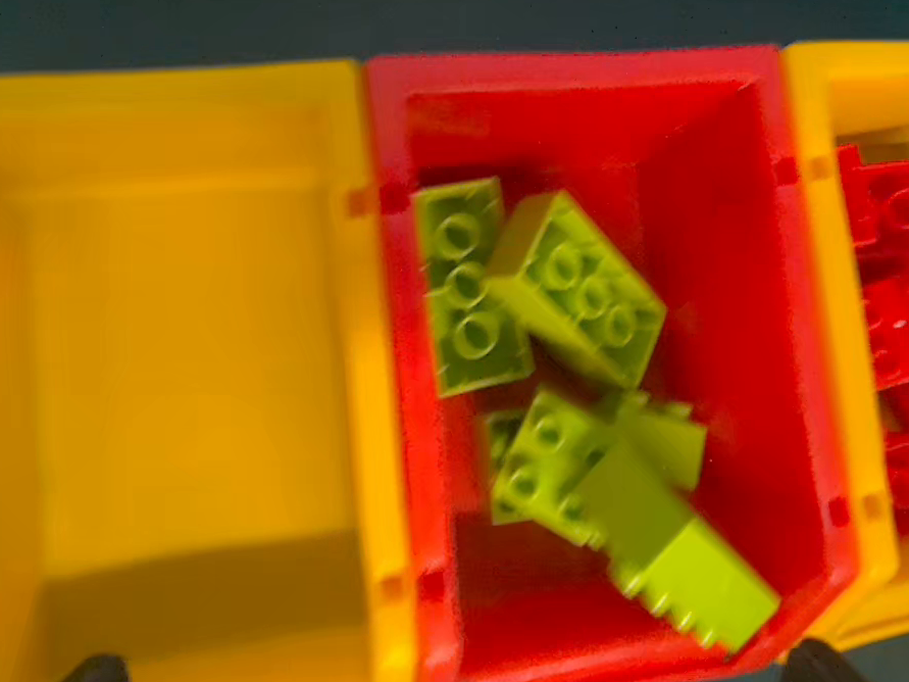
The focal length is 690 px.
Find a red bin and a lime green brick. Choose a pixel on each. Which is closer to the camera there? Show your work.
Red bin: pixel (659, 136), depth ≈ 23.8 cm
Lime green brick: pixel (564, 281), depth ≈ 21.4 cm
Depths: 21.4 < 23.8
Closer to the camera: lime green brick
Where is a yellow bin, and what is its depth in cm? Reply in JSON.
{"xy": [115, 408], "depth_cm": 22.8}
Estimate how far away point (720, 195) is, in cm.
21.4
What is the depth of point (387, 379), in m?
0.165
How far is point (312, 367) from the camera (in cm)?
23.9
